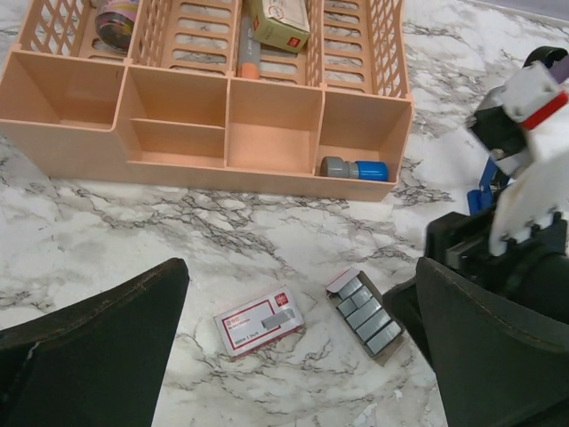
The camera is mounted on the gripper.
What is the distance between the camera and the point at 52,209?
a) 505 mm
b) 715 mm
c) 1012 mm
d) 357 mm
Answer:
d)
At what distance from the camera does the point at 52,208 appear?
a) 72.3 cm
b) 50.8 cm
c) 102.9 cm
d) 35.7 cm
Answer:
d)
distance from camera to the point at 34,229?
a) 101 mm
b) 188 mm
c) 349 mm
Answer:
c)
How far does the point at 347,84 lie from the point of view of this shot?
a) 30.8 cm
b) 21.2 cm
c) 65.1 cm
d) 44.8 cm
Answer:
d)
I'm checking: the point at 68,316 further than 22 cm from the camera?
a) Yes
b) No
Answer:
b)
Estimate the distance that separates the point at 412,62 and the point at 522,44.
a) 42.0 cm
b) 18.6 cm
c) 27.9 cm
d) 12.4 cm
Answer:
b)
